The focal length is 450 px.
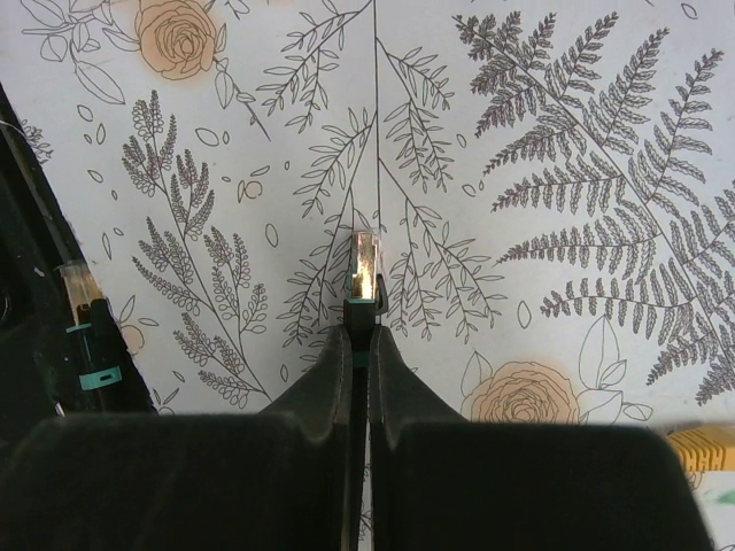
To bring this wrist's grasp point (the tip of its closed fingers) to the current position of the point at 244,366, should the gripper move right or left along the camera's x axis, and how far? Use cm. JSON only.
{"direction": "left", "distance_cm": 4.1}

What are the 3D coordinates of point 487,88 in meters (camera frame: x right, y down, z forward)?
(0.040, -0.065, 0.151)

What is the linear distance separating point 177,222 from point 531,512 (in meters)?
0.149

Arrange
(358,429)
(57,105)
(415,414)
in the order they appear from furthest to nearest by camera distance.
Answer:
(57,105), (358,429), (415,414)

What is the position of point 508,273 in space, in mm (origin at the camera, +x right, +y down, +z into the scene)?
(48, -2, 154)

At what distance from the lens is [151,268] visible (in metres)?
0.154

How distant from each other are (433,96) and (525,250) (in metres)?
0.061

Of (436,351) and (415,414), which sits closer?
(415,414)

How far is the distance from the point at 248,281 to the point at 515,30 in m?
0.124

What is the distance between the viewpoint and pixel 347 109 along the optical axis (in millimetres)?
152

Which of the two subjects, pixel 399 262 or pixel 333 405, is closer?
pixel 333 405

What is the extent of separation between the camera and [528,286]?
0.154 meters

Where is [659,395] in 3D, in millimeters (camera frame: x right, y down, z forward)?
(101, 40, 155)

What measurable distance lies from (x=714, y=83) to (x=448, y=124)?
3.60 inches

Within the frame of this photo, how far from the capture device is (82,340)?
15.1cm

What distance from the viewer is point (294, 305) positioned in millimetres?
154

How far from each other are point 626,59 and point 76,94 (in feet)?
0.613

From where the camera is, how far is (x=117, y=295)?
0.505ft

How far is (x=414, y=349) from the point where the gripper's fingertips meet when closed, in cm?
1.8

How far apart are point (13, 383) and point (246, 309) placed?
9.0 cm

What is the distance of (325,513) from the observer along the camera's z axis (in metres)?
0.060

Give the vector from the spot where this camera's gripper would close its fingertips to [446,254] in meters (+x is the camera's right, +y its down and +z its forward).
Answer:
(0.028, -0.028, 0.004)

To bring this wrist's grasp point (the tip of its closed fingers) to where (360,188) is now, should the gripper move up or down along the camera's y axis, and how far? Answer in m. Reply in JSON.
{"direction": "up", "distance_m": 0.050}

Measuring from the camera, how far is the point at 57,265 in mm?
157

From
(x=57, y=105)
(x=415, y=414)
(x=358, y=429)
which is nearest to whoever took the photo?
(x=415, y=414)

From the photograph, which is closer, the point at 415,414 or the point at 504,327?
the point at 415,414

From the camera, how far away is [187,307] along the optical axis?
0.154m
